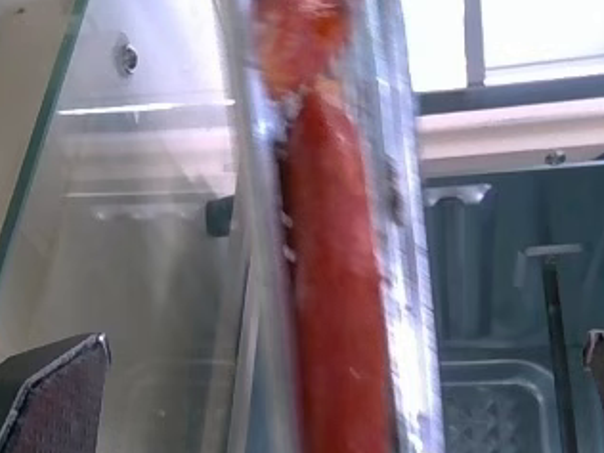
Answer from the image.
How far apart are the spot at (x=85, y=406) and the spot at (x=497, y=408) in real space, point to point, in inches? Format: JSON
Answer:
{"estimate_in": 17}
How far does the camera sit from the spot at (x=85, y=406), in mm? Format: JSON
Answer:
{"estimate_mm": 88}
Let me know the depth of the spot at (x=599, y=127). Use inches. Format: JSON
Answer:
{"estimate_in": 13}
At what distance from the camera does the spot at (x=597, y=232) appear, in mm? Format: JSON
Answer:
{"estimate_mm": 342}
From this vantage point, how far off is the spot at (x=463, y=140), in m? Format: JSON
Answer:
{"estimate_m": 0.35}
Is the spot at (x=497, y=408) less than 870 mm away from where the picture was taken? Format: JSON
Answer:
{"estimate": true}
